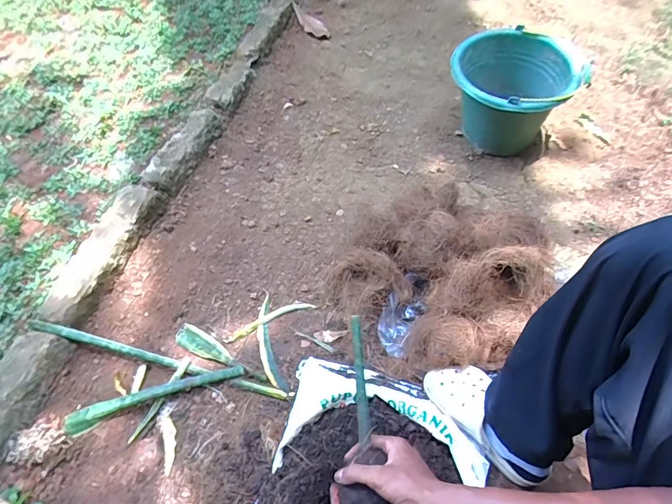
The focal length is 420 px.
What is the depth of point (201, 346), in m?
0.81
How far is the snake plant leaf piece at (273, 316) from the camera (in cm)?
84.0
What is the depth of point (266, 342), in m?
0.81
